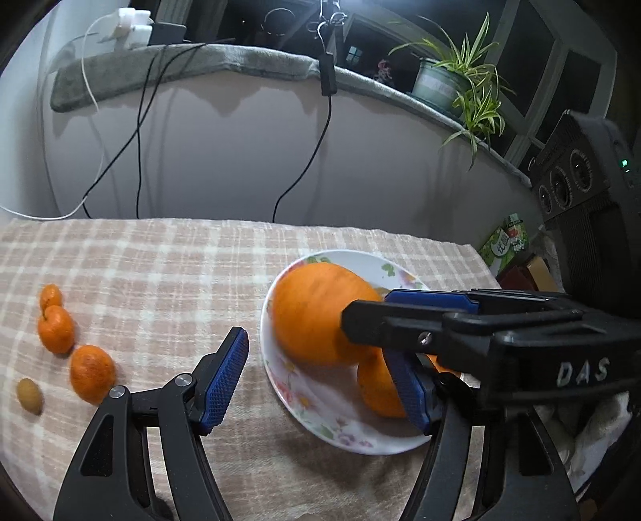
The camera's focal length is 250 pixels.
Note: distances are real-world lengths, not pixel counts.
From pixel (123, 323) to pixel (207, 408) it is 140 mm.
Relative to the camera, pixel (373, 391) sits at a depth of 135 mm.
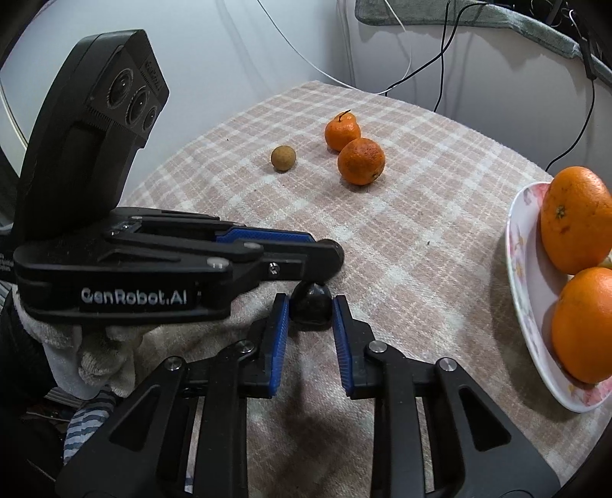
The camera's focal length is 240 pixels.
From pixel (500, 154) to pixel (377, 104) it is 180 mm.
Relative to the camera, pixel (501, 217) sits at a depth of 144 mm.
